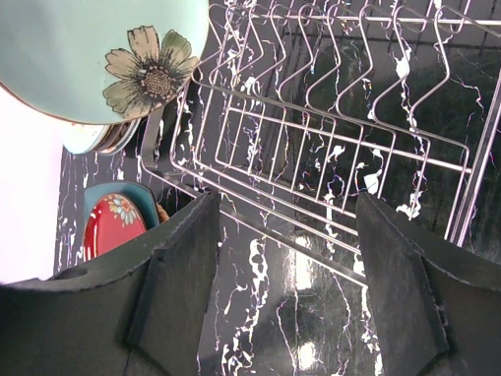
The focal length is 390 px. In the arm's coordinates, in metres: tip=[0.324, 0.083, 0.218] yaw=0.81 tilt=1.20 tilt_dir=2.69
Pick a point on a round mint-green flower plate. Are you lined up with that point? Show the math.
Round mint-green flower plate: at (92, 22)
Going straight down, the gripper lands at: (449, 216)
Gap right in the image ~ -0.219 m
Gap up in the image ~ 0.165 m
Image right, in the arm's axes = (cos(yaw), sin(yaw)) = (cos(0.81), sin(0.81)) = (0.689, 0.724)
Image up, in the arm's axes = (-sin(yaw), cos(yaw)) = (-0.724, 0.689)
Move = gap right * image right + gap up * image up = -0.219 * (0.689, 0.724) + 0.165 * (-0.724, 0.689) = (-0.270, -0.045) m
New position = tip + move = (0.324, 0.083) + (-0.270, -0.045) = (0.054, 0.038) m
Distance to move = sqrt((-0.270)**2 + (-0.045)**2) = 0.274 m
Lined up (within 0.02 m)? 0.274 >= 0.02, so no
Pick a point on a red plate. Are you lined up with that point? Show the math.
Red plate: at (115, 221)
Going straight down, the gripper lands at: (449, 216)
Gap right in the image ~ -0.421 m
Gap up in the image ~ 0.006 m
Image right, in the arm's axes = (cos(yaw), sin(yaw)) = (cos(0.81), sin(0.81)) = (0.689, 0.724)
Image up, in the arm's axes = (-sin(yaw), cos(yaw)) = (-0.724, 0.689)
Move = gap right * image right + gap up * image up = -0.421 * (0.689, 0.724) + 0.006 * (-0.724, 0.689) = (-0.294, -0.301) m
New position = tip + move = (0.324, 0.083) + (-0.294, -0.301) = (0.030, -0.218) m
Distance to move = sqrt((-0.294)**2 + (-0.301)**2) = 0.421 m
Lined up (within 0.02 m)? 0.421 >= 0.02, so no
